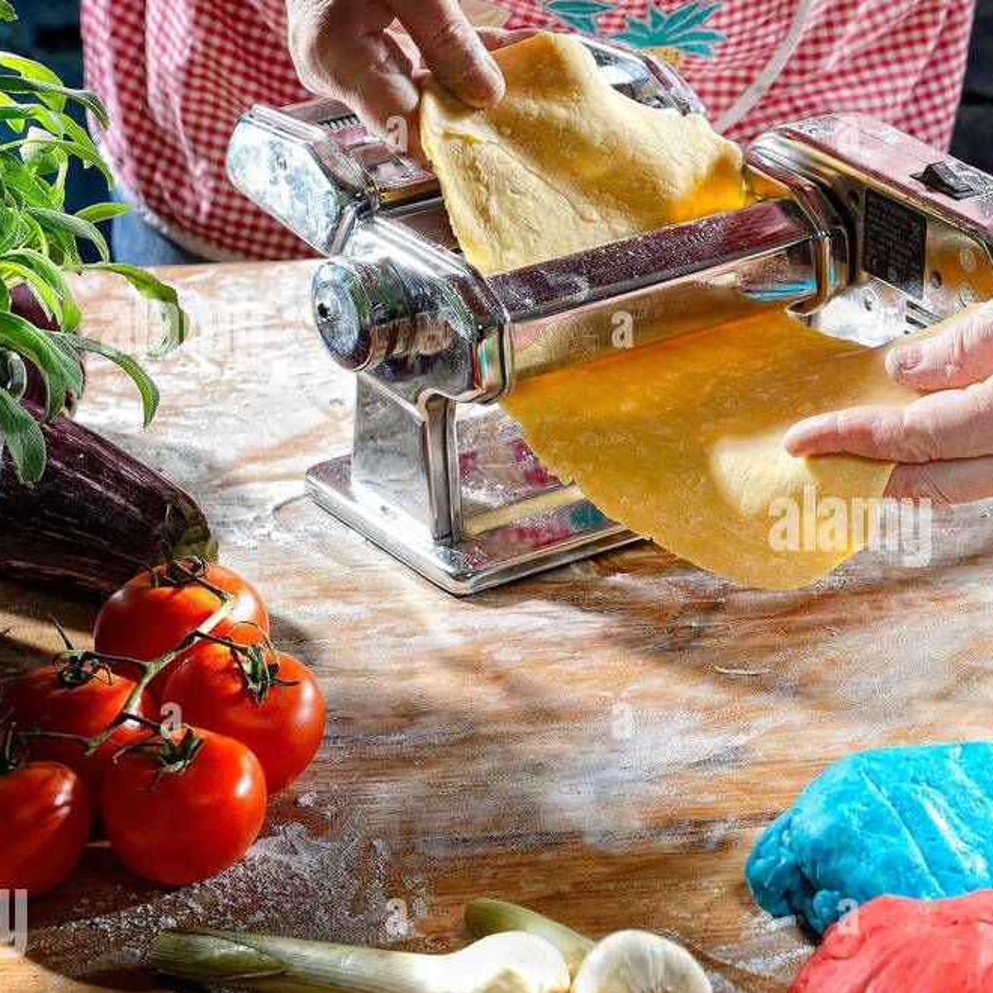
Tell me how far it is between the blue dough ball at (926, 834) and the folded pasta dough at (673, 390). Roughly is fine. Say it as you would aloud.

Twenty-four centimetres

In this picture, how far from the camera is the blue dough ball at (926, 834)? Roughly is fine. Say it as you would aloud.

Ninety-four centimetres

Taking 200 centimetres as the threshold, is the folded pasta dough at (673, 390) beyond it from the camera? True or false?

False

